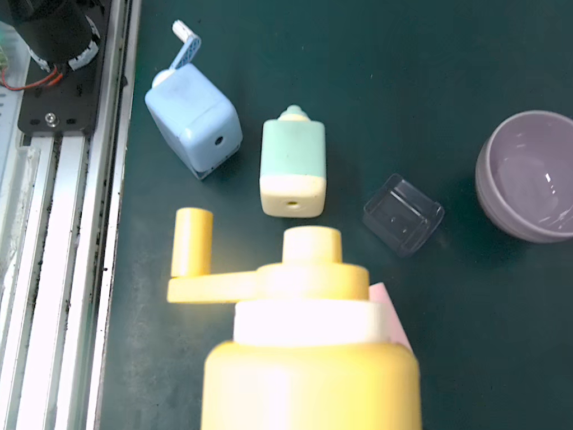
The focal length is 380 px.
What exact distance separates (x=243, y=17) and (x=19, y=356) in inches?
15.83

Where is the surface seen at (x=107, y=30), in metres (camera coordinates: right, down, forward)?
(-0.200, -0.191, 0.443)

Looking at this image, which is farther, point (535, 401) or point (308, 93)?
point (308, 93)

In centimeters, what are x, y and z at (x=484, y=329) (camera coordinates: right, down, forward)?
(18.7, 10.1, 34.3)

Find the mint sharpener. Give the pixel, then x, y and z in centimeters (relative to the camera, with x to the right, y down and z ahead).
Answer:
(292, 165), at (0.6, -3.7, 30.8)

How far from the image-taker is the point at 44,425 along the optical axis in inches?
12.06

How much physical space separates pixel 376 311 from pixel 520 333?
34.4 centimetres

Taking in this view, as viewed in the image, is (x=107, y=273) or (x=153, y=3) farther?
(x=153, y=3)

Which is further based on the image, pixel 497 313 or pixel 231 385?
pixel 497 313

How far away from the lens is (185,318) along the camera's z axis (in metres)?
0.34

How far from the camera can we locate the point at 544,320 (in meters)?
0.35

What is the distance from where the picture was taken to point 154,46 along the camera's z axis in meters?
0.45

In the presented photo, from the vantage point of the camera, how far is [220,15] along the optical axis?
0.47 metres

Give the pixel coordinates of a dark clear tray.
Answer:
(401, 214)

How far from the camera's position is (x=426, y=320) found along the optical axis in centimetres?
34.5

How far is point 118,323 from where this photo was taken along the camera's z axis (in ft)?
1.11

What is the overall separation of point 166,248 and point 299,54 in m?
0.26

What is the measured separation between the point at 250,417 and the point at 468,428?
0.33 metres

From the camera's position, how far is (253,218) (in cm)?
37.6
